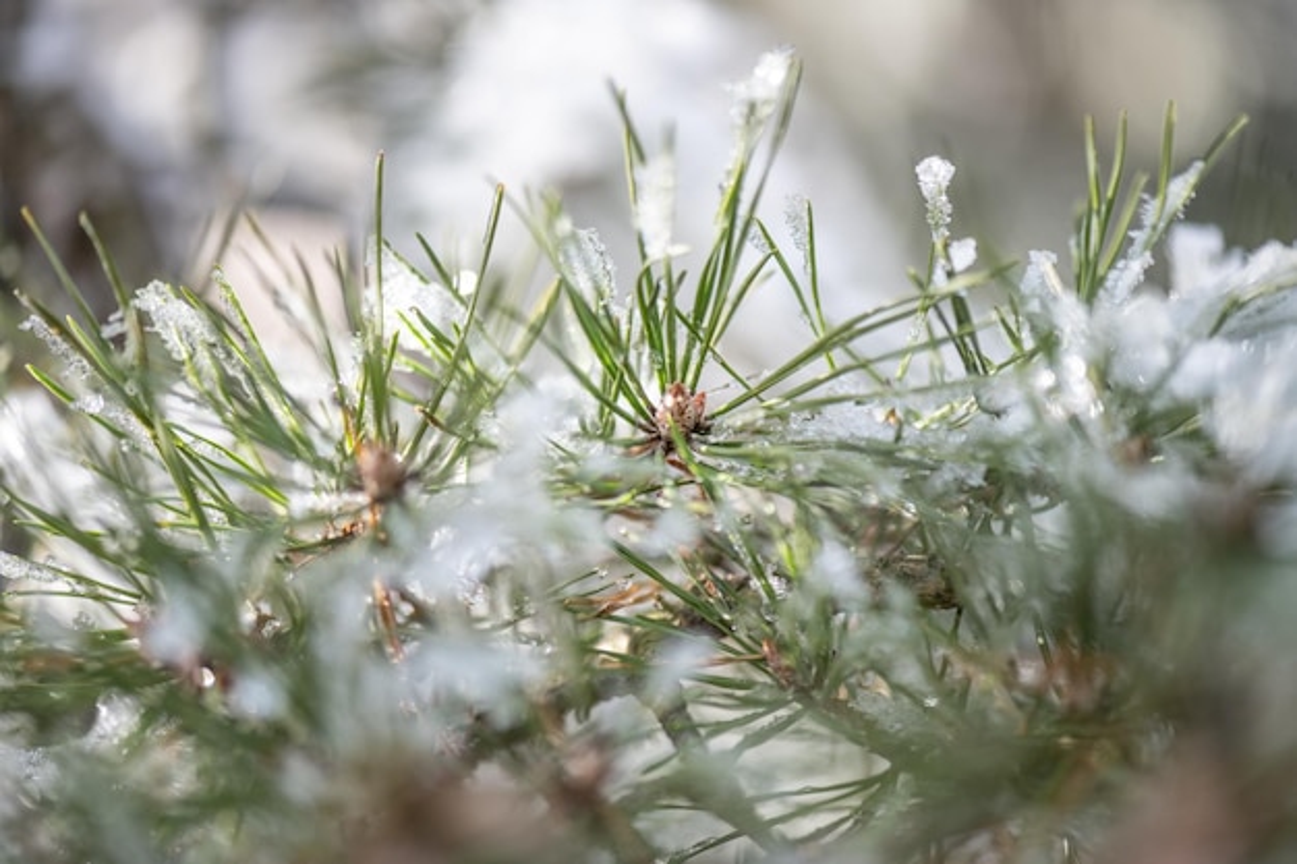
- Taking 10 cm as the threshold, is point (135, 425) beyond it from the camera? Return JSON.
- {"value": true}
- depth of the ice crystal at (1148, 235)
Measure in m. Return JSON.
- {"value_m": 0.264}
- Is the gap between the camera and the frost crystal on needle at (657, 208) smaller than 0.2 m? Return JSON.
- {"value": false}
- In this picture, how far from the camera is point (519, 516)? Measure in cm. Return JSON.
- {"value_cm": 22.9}
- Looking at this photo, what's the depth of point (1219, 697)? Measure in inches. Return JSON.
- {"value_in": 7.7}
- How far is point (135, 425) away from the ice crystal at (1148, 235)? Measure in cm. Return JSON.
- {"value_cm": 13.9}
